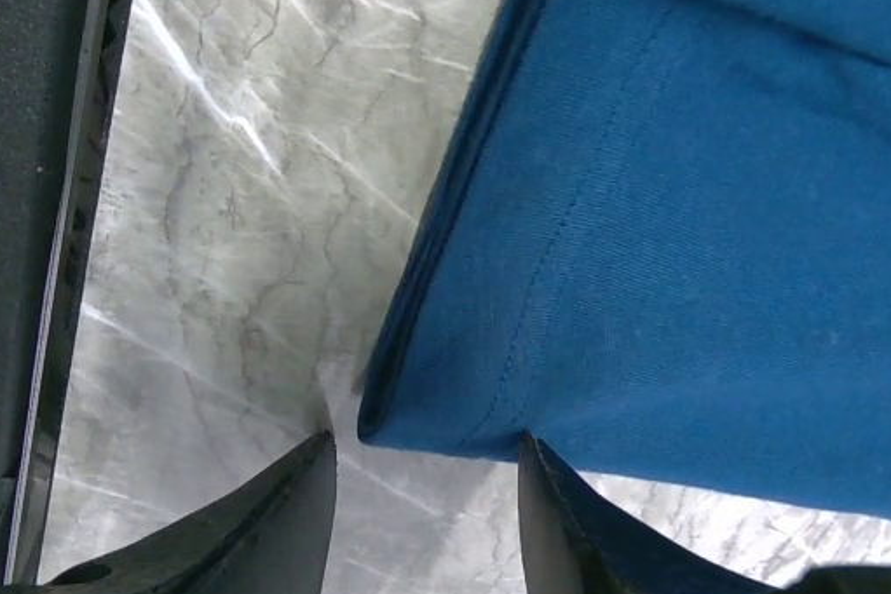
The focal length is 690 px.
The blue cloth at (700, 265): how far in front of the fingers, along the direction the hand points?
25 millimeters

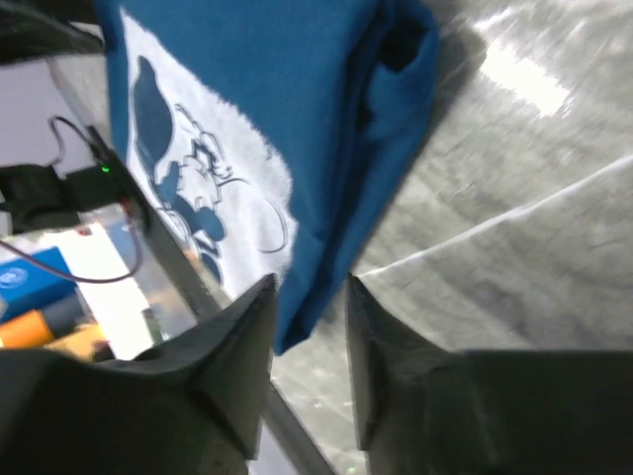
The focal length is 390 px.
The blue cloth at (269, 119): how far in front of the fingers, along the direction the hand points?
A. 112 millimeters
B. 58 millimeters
B

